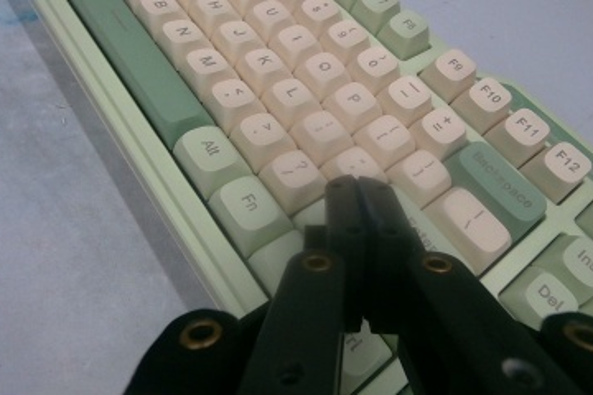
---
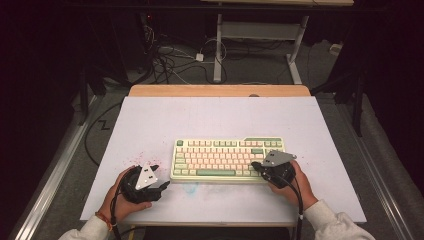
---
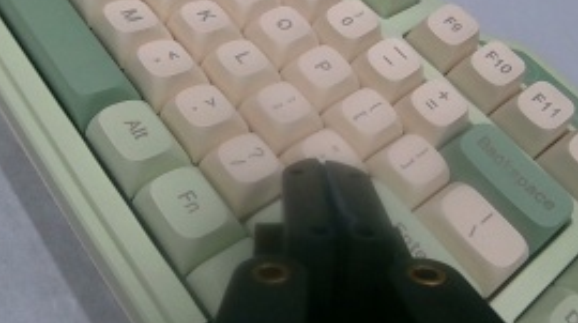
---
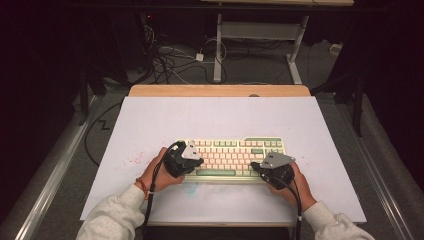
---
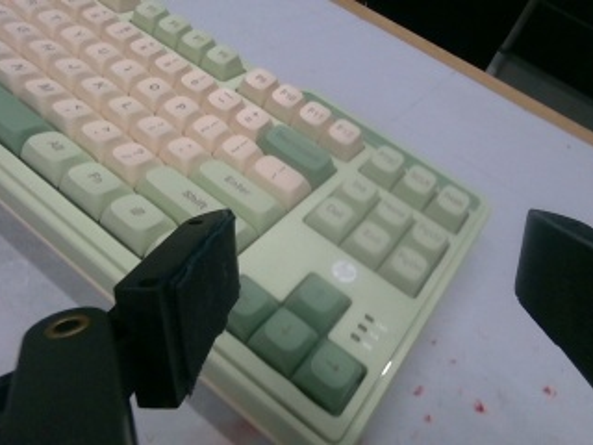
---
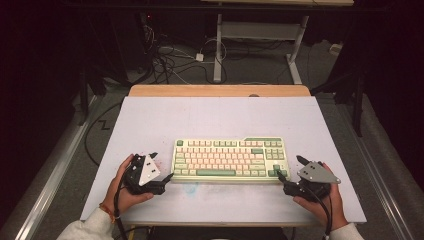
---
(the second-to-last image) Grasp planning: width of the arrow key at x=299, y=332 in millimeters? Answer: approx. 17 millimetres
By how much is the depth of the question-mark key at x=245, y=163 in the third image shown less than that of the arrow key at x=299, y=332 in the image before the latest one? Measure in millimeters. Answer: 23 millimetres
